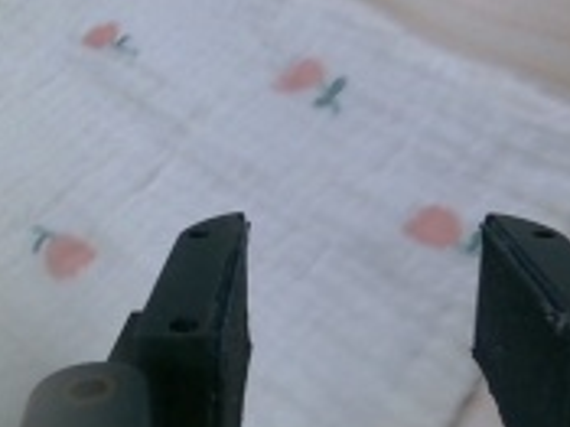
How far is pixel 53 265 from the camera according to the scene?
21.4 cm

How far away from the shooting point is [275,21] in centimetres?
25.7

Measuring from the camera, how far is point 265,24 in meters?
0.256

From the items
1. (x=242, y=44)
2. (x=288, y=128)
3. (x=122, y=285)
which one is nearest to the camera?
(x=122, y=285)

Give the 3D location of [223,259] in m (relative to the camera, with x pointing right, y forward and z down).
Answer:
(-0.008, 0.093, 0.006)

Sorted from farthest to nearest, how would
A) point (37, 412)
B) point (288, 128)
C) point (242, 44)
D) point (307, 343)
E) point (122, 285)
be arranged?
point (242, 44) > point (288, 128) > point (122, 285) > point (307, 343) > point (37, 412)

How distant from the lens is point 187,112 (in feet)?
0.787

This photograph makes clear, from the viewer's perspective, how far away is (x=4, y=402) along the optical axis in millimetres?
191

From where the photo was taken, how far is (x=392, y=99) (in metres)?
0.223

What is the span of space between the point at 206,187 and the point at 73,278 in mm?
48

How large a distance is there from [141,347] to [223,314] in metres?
0.010

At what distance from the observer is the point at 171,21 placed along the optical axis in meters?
0.269

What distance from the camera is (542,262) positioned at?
8.8 centimetres

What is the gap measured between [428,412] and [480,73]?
0.111 metres

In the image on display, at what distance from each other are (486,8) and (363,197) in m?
0.085

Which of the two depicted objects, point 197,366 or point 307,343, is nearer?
point 197,366

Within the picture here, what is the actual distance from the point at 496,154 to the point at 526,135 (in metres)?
0.011

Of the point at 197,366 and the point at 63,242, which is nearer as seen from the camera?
the point at 197,366

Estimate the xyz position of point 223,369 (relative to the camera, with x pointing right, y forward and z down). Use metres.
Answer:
(-0.007, 0.078, 0.017)

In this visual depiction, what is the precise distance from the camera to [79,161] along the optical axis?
237 millimetres

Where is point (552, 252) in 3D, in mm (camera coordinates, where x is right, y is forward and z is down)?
(34, 90, 5)

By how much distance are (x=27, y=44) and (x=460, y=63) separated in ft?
0.549

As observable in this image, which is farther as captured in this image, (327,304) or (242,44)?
(242,44)
